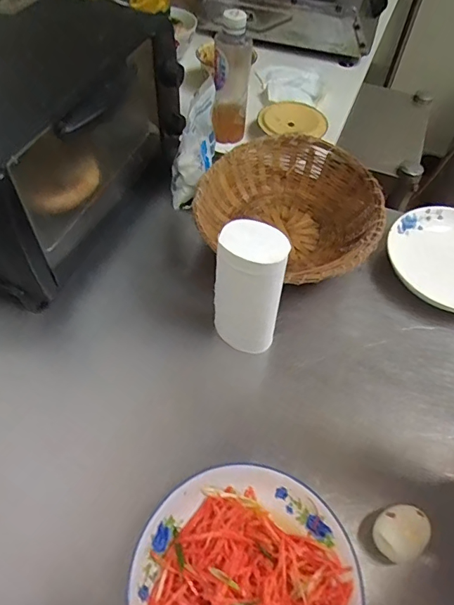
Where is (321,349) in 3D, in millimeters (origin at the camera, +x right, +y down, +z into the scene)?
(114, 56, 536)

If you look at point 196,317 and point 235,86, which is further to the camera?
point 235,86

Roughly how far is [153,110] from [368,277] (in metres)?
0.375

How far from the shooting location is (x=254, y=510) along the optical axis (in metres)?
0.411

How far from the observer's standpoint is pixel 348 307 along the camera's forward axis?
1.881 feet

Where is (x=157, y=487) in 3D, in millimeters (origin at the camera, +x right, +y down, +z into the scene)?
(-70, 186, 449)

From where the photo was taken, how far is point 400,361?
1.725 ft

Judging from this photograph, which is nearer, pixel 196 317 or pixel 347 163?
pixel 196 317

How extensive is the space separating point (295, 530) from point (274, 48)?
0.831 m

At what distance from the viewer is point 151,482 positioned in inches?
17.82

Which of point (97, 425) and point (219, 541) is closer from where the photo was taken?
point (219, 541)

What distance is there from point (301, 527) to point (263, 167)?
473 millimetres

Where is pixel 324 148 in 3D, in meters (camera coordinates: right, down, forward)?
(0.136, -0.216, 0.624)

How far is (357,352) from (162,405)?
0.778 ft

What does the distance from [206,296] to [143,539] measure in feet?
0.918

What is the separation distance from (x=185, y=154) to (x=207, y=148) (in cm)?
5.5

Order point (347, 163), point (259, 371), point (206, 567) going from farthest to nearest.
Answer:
point (347, 163) > point (259, 371) > point (206, 567)

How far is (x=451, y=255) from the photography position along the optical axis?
619 mm

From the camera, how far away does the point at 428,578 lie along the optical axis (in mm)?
586

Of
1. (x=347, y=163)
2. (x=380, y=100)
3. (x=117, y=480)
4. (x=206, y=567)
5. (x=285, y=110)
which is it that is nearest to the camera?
(x=206, y=567)

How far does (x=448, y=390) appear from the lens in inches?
19.90

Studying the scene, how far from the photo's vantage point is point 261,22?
2.835 feet

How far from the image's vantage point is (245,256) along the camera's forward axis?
0.405 metres
